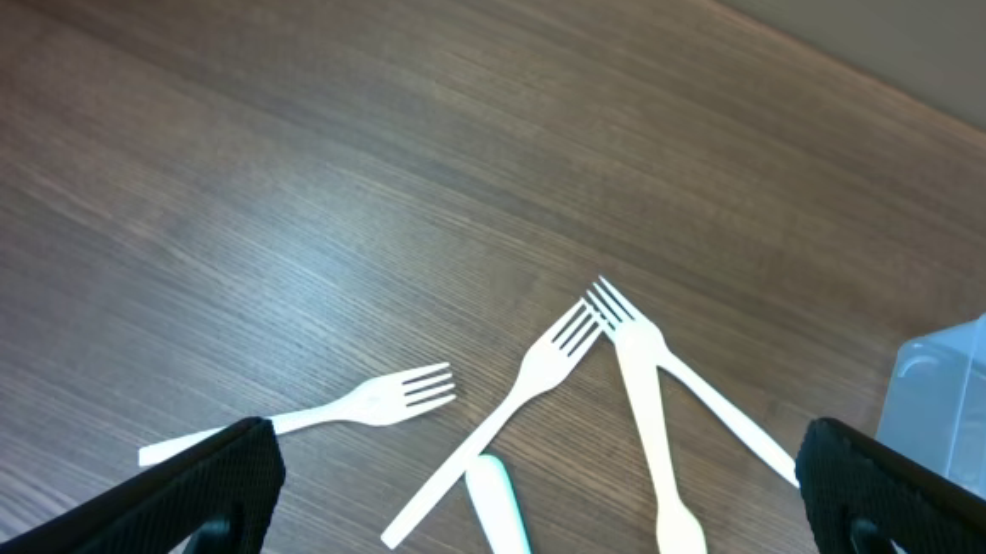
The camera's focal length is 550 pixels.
[INFO] the container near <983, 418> forward separation from the gripper tips along the gripper's pointing direction: 13 cm
[INFO] sideways move to the container: right: 21 cm
[INFO] viewer distance to the long fork near <549, 361>: 33 cm
